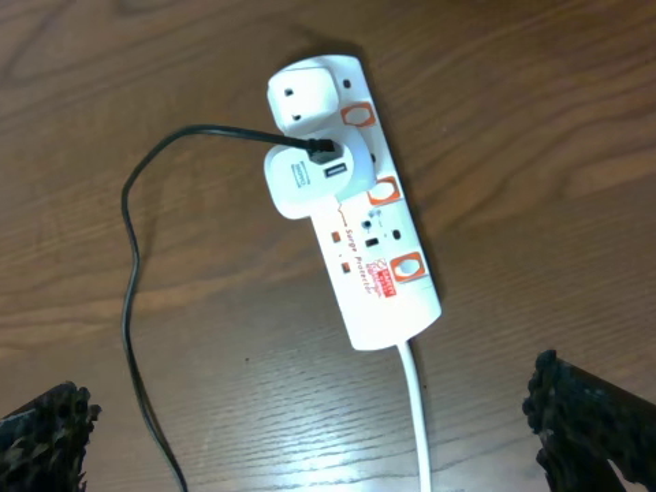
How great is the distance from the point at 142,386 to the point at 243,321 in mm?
110

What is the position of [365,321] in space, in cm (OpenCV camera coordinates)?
(2.5, 5.2, 30.8)

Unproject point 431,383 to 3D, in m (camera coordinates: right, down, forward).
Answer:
(0.074, 0.099, 0.328)

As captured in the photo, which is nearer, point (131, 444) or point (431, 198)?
point (431, 198)

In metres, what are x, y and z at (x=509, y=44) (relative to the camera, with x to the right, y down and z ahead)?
(0.123, -0.138, 0.312)

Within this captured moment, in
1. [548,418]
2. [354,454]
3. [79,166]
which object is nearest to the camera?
[548,418]

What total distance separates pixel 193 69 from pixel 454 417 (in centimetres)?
33.3

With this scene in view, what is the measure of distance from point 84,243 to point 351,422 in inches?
10.63

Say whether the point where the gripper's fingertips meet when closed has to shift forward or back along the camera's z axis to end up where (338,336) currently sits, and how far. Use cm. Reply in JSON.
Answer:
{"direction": "forward", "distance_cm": 24.3}

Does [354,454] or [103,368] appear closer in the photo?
[354,454]

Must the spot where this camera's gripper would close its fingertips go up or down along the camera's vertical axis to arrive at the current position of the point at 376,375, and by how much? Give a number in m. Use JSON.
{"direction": "down", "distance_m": 0.061}

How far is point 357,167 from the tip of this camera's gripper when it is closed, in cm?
19.8

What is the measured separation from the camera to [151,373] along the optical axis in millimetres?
364

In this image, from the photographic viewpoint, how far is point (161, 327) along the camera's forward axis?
361mm

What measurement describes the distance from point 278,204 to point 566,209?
19.4cm

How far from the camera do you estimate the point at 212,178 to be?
1.146 ft

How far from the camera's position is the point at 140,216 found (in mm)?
361

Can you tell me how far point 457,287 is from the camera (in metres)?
0.323

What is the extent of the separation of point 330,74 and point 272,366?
8.68 inches

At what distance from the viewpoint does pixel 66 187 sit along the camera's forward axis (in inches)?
14.66

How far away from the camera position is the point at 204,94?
34.8cm

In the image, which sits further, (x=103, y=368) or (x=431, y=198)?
(x=103, y=368)

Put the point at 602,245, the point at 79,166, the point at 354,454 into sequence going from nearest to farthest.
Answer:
the point at 602,245, the point at 354,454, the point at 79,166

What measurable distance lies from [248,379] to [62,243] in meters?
0.205

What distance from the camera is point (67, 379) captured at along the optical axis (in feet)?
1.242

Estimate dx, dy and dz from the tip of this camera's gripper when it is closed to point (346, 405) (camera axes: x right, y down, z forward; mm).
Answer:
(22, 86, 243)

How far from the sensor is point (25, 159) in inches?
14.90
